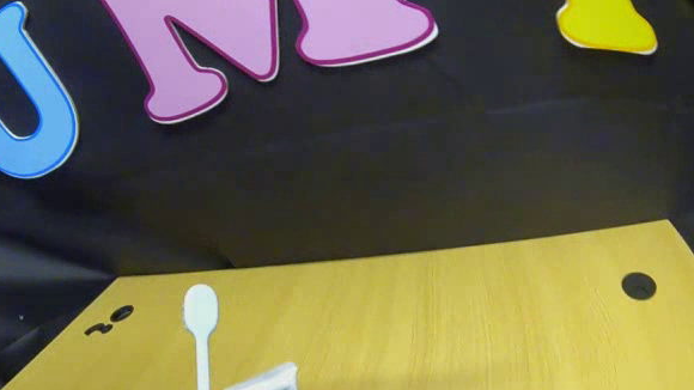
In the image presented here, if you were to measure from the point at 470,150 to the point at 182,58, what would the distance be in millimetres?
335

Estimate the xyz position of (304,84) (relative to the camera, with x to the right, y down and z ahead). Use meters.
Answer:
(-0.037, -0.133, 0.395)

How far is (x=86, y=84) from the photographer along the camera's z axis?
1.329 ft

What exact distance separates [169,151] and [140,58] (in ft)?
0.490

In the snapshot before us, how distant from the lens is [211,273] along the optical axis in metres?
0.661

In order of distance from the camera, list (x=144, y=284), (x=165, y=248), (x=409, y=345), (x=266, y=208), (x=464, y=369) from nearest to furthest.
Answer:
1. (x=464, y=369)
2. (x=409, y=345)
3. (x=266, y=208)
4. (x=165, y=248)
5. (x=144, y=284)

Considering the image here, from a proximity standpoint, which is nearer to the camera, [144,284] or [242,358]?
[242,358]

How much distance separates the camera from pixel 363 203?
1.610ft

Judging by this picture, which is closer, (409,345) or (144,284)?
(409,345)

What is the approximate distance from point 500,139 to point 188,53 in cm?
35.4

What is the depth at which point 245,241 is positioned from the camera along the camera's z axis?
1.878 ft

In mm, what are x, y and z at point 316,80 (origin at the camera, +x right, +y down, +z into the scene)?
(-24, -135, 392)

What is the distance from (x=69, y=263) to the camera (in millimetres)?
655

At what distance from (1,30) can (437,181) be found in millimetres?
635

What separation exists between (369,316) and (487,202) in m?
0.214

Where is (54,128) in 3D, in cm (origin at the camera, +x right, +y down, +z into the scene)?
(-41.5, -13.2, 44.3)

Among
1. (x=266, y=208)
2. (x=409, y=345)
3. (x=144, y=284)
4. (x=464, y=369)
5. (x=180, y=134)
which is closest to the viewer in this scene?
(x=464, y=369)

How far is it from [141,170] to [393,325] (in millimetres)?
412

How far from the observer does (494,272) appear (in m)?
0.461

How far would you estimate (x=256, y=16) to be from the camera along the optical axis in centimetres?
35.2

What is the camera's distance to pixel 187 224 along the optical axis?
557 mm

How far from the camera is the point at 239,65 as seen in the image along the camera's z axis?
0.386 m
